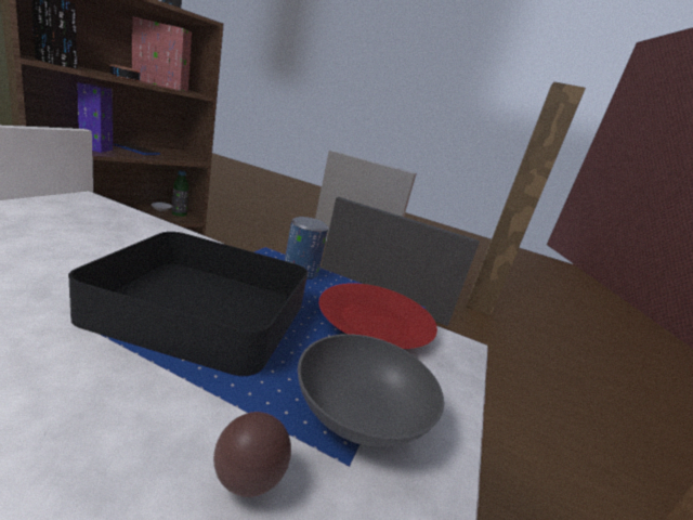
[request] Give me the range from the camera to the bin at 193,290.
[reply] 61.4 cm
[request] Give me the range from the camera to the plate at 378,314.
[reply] 67.7 cm
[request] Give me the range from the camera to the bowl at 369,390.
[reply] 48.5 cm
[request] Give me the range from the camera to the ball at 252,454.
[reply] 30.2 cm
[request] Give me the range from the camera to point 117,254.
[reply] 54.8 cm
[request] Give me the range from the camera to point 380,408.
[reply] 45.8 cm
